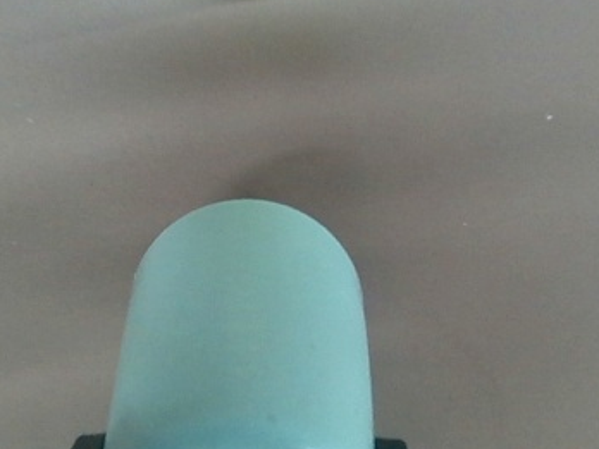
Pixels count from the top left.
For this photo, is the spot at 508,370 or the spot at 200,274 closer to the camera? From the camera's viewpoint, the closer of the spot at 508,370 and the spot at 200,274 is the spot at 200,274.
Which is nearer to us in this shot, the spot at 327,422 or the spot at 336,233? Depth-wise, of the spot at 327,422 and the spot at 336,233, the nearer is the spot at 327,422.
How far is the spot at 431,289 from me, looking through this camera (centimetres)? The image puts the spot at 431,289 at a depth of 31.1 centimetres.
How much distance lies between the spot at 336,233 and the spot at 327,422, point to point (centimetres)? Taking depth into account, the spot at 336,233 and the spot at 327,422 are 16.9 centimetres apart.
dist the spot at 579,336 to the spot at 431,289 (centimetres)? The distance from the spot at 579,336 to the spot at 431,289 is 8.0 centimetres.
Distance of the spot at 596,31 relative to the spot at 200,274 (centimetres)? The distance of the spot at 200,274 from the spot at 596,31 is about 19.9 centimetres.
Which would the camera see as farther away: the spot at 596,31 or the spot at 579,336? In this photo, of the spot at 596,31 and the spot at 579,336, the more distant one is the spot at 579,336.
